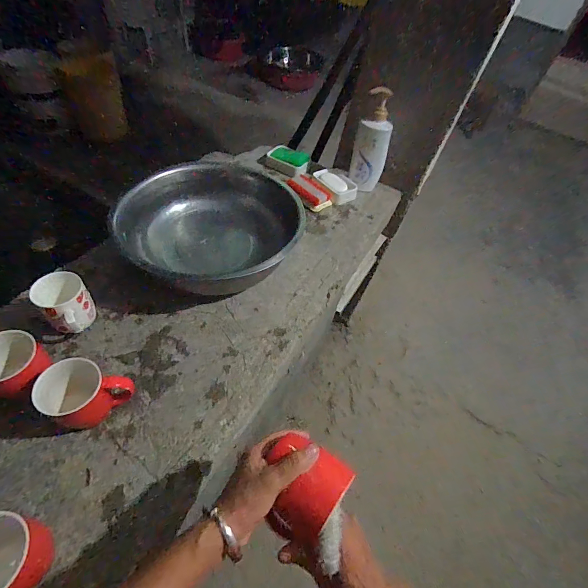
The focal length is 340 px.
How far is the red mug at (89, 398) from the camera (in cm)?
48.2
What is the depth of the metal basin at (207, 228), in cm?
73.1
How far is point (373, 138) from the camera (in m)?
0.83
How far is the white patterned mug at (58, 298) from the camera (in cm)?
56.1
